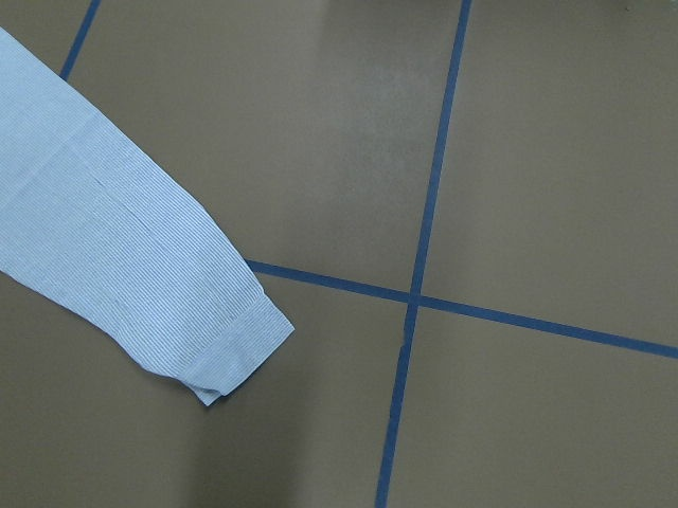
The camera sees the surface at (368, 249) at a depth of 469 mm.
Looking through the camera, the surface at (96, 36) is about 525 mm away.
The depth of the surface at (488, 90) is 517 mm.
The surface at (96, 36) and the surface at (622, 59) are 569 mm apart.
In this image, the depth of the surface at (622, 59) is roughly 531 mm.
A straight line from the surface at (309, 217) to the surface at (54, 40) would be 340 mm long.
